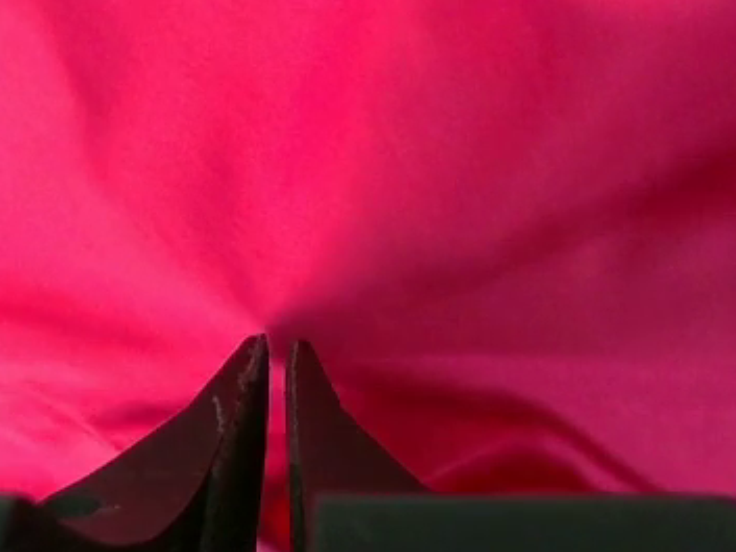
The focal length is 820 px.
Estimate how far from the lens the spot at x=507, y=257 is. Roughly 13.7 centimeters.
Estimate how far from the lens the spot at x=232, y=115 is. Roughly 13.7 centimeters.
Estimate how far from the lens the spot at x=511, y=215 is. Roughly 13.2 centimeters.
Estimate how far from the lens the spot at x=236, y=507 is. Roughly 9.4 centimeters.
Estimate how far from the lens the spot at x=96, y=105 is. Roughly 14.4 centimeters.
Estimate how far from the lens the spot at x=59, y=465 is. Roughly 21.8 centimeters.
